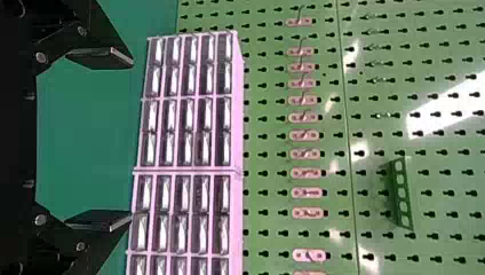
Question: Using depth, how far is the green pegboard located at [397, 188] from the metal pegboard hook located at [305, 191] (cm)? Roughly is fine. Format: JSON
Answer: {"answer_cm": 21}

